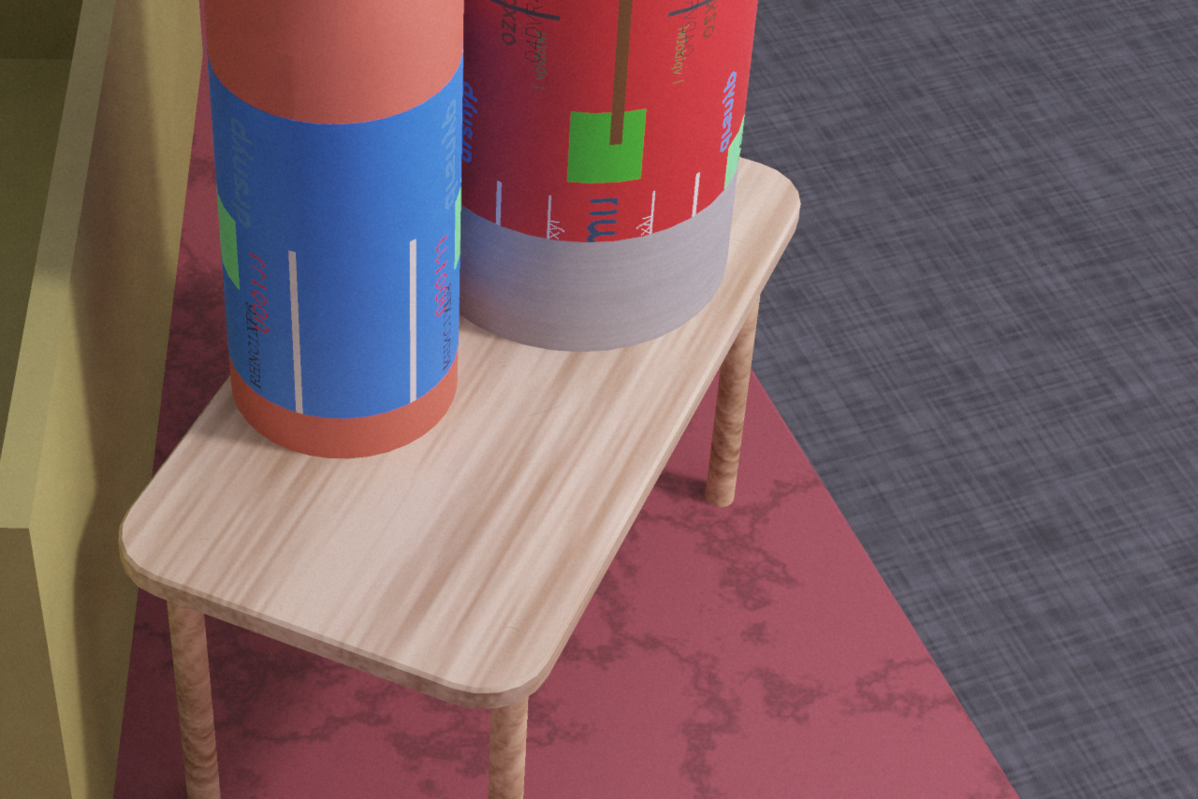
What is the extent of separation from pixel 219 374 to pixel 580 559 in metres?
0.251

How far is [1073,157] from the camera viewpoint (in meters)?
2.031

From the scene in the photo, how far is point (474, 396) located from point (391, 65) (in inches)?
5.09

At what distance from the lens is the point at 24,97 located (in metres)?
0.952

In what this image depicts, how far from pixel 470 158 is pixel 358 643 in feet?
0.432

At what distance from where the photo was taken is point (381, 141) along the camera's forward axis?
593mm

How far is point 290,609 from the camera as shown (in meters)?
0.627

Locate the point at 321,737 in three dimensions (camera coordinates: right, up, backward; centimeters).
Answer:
(-8.2, -10.0, -75.2)

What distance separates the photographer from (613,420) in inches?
26.73

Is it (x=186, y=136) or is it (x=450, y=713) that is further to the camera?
(x=186, y=136)

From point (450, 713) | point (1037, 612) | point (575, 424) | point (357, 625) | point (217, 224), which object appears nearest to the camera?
point (357, 625)

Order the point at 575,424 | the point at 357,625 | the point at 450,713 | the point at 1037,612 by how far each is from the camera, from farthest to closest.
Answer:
the point at 1037,612 → the point at 450,713 → the point at 575,424 → the point at 357,625

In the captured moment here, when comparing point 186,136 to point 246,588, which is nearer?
point 246,588

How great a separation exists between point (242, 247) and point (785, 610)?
0.811ft

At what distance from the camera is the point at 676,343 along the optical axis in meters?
0.701

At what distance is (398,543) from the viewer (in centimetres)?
64.4

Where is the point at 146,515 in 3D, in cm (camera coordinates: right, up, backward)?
(-11.5, -3.0, -64.6)

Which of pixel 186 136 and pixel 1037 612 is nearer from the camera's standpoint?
pixel 186 136

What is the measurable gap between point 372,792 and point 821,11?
1.503m

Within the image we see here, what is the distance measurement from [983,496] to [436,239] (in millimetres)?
1180

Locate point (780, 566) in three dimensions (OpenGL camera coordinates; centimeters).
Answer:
(5.7, -5.3, -80.9)

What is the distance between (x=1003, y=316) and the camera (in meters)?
1.894

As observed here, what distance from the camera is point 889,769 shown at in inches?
29.70
